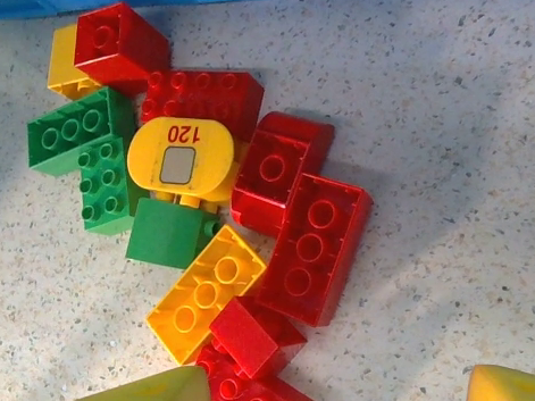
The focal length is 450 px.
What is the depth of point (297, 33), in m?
0.25
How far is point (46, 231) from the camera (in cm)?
28.2
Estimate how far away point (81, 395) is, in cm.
25.1
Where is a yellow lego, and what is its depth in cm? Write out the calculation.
Location: (227, 267)
Opposite edges: (164, 345), (247, 245)
Span in the image = √((247 − 164)² + (345 − 245)²) = 130 px
True span ≈ 6.2 cm
Depth = focal length × true span ÷ span in the image = 450 × 6.2 ÷ 130 = 21.5 cm
